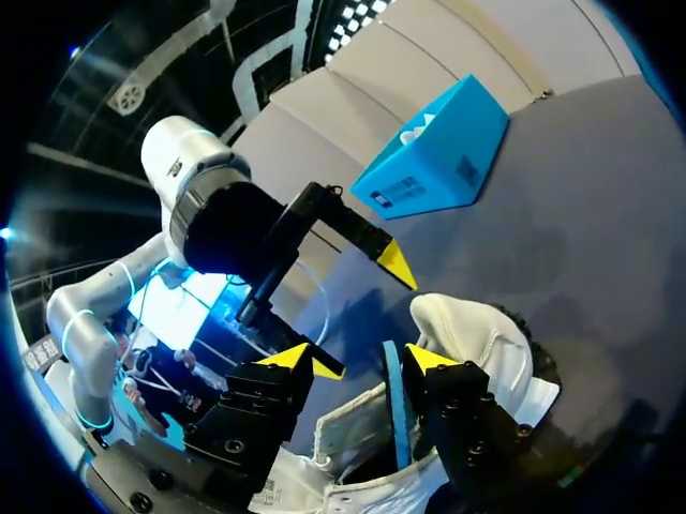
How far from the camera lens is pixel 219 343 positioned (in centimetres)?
159.1

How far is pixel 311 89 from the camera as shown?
154.7 cm

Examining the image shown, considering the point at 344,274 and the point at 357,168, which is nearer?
the point at 344,274

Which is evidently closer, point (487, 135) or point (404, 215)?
point (487, 135)

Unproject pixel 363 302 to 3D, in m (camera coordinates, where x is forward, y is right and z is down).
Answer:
(0.451, 0.011, 0.079)

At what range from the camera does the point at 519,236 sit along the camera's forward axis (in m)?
0.211

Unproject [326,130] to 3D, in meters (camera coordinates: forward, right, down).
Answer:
(1.592, -0.260, -1.083)

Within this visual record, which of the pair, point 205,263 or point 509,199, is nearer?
point 205,263

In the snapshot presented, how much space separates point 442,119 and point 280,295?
6.308 feet

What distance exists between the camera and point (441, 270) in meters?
0.306

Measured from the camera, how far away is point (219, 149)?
162 millimetres

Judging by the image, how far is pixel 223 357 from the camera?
1.524 metres

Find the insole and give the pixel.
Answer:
(396, 411)

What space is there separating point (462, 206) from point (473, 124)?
0.530 ft

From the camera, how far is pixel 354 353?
1.179 feet

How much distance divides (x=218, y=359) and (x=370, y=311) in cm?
180.2

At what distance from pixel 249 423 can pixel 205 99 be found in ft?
18.360

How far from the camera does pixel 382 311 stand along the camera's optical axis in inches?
14.69
